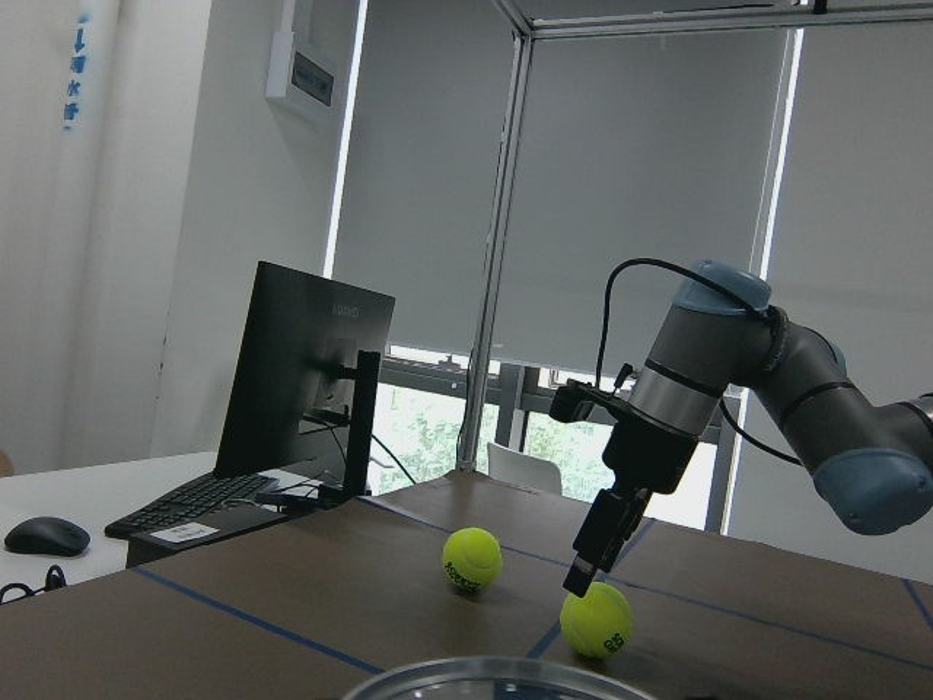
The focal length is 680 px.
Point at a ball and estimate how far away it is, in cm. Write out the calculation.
Position in the image: (471, 550)
Edges: (450, 536), (493, 579)
Span in the image = √((493 - 450)² + (579 - 536)²) = 61 px
Actual span ≈ 6.7 cm
Distance from the camera = focal length · actual span / span in the image = 680 · 6.7 / 61 = 74.7 cm
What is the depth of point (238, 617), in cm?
61.9
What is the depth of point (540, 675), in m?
0.594
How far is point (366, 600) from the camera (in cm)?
70.2
